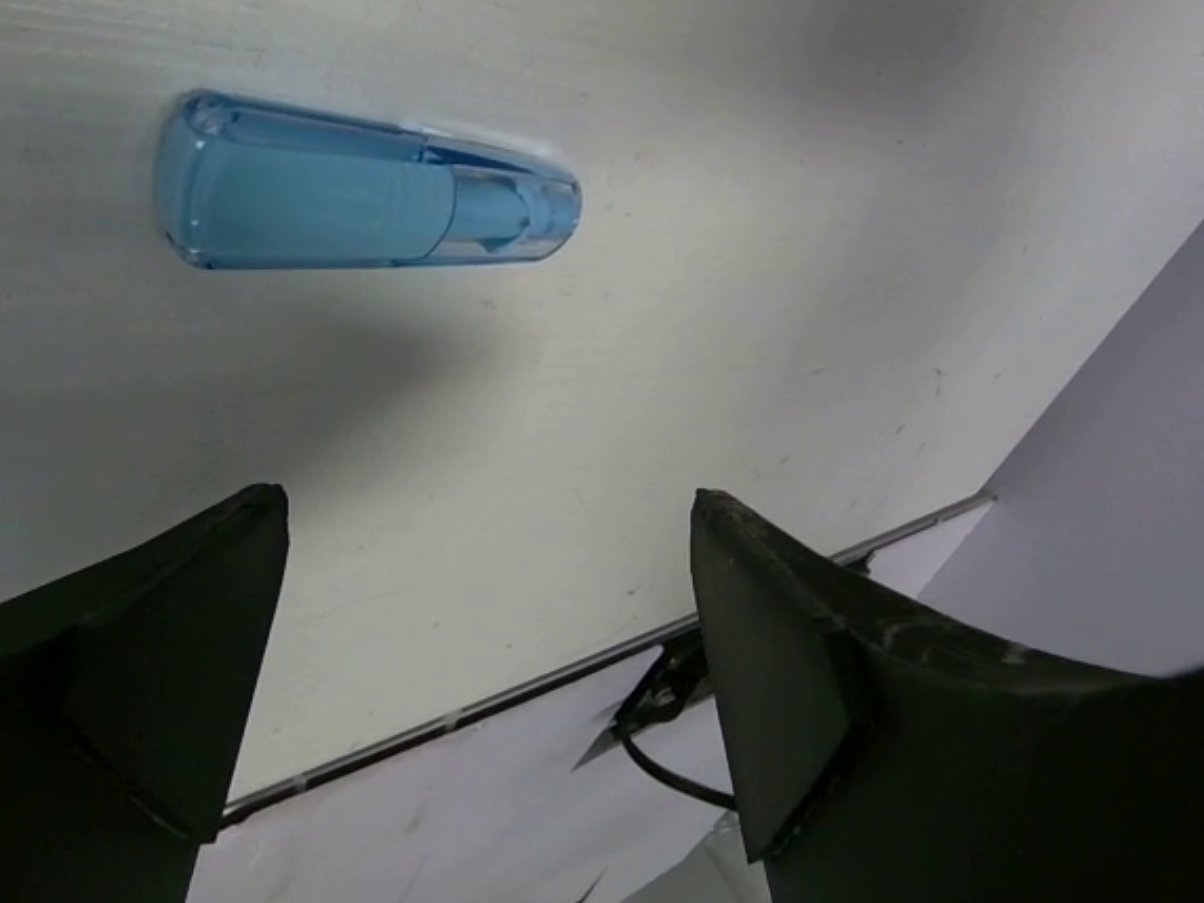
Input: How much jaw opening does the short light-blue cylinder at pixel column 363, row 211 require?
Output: about 2.6 cm
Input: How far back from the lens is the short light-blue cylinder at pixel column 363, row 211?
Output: about 14.4 cm
